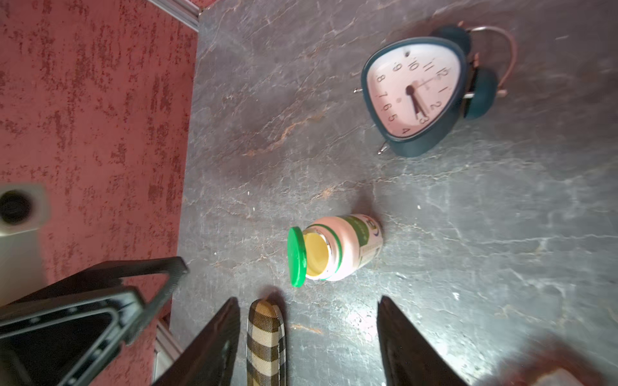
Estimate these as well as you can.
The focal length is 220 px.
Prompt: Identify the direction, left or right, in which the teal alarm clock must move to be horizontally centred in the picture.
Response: left

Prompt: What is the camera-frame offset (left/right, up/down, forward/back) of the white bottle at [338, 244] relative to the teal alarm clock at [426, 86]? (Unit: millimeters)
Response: 74 left; 119 down; 11 back

